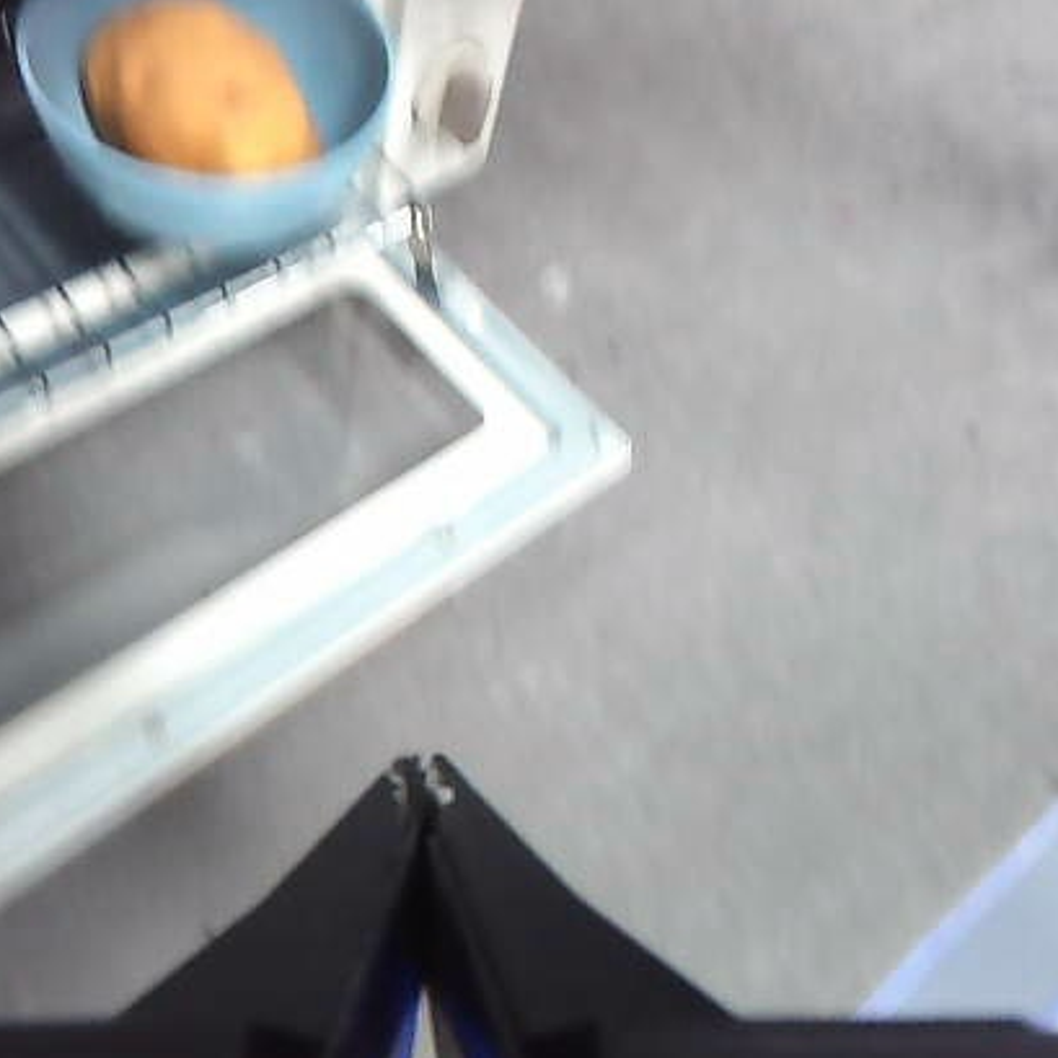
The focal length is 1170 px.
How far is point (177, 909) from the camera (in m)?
0.389
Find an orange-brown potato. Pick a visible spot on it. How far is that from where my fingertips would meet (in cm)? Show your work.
Where the fingertips would meet: at (429, 839), depth ≈ 12.3 cm
Orange-brown potato: at (190, 89), depth ≈ 38.9 cm
Ahead = object depth - fingertip depth = 38.9 - 12.3 = 26.6 cm
Right of the fingertips ≈ -7.7 cm
Down from the fingertips ≈ -18.4 cm
Straight-line distance = √(ahead² + right² + down²) = √(26.6² + (-7.7)² + (-18.4)²) = 33.2 cm
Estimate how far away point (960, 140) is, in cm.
63.4
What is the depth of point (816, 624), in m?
0.474
